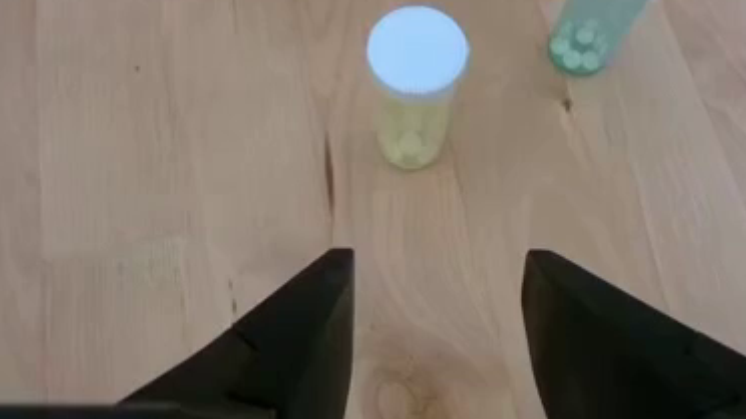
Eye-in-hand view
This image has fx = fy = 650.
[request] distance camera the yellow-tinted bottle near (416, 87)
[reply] 172 mm
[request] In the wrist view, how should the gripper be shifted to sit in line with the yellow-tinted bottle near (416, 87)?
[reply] 1 mm left / 19 mm up
